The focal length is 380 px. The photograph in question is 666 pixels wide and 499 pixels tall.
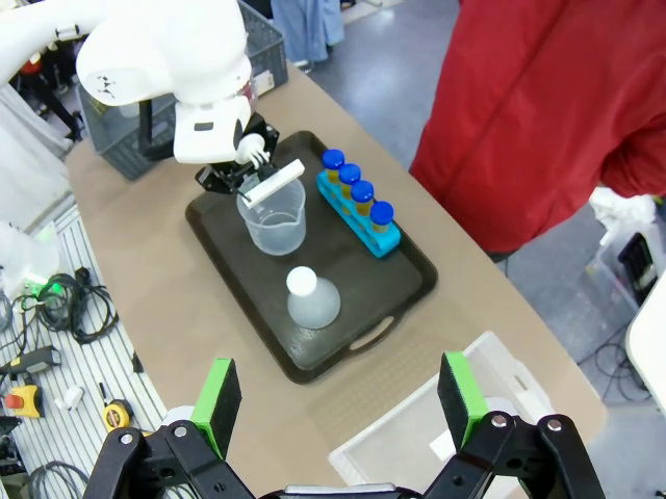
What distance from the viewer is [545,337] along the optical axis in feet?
1.82

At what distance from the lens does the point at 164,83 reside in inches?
12.35

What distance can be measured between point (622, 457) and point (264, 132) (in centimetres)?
186.1

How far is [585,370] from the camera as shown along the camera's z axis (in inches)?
51.77

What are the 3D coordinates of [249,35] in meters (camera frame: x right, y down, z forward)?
(-0.211, -0.549, 0.817)

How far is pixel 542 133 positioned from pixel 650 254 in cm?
135.4

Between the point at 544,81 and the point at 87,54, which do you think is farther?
the point at 544,81

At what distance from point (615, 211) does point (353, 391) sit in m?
1.64

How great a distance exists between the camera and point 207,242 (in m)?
0.64

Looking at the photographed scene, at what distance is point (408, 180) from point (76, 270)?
80.4cm

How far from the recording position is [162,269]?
652 millimetres

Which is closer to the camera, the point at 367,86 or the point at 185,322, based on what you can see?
the point at 185,322

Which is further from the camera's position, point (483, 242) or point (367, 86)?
point (367, 86)

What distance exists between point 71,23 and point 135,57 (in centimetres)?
9.8

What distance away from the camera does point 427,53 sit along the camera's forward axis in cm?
201.6

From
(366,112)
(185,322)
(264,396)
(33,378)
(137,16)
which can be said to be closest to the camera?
(137,16)

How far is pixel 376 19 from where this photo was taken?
7.102 feet

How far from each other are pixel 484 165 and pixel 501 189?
4.8 centimetres

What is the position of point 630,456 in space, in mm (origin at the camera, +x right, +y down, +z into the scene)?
(1330, 903, 1137)

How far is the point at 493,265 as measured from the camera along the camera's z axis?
1.987ft

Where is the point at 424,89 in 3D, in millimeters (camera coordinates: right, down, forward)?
(495, -915, 1908)

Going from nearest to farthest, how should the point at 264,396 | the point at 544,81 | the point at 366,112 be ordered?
the point at 544,81 → the point at 264,396 → the point at 366,112

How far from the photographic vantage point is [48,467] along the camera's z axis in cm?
63.0
